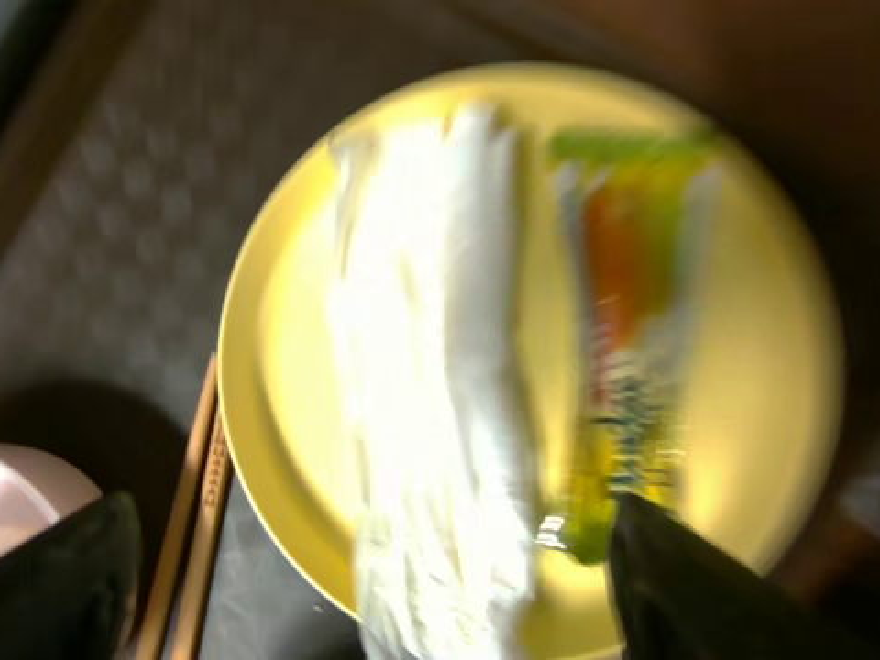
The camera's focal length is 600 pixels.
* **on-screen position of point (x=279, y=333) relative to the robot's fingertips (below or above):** above
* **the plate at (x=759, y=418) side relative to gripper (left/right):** right
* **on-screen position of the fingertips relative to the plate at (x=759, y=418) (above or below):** below
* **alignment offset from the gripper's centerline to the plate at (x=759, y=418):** right: 4.8 in, down: 1.2 in
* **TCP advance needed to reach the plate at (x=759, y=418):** 3.3 in
